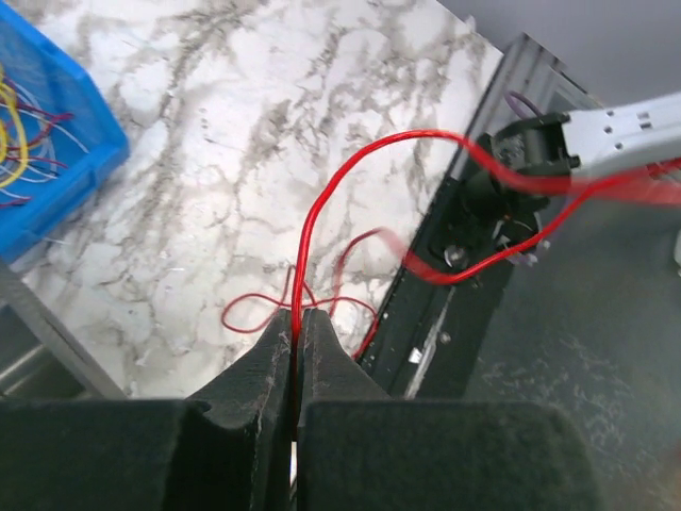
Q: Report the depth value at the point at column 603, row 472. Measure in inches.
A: Depth: 21.8 in.
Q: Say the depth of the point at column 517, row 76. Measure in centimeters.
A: 68.6 cm, roughly.
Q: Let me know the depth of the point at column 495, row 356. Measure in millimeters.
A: 541 mm from the camera.
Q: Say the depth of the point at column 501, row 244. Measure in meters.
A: About 0.586 m from the camera.
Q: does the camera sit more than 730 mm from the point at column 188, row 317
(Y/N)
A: N
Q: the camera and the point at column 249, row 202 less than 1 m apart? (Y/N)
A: Y
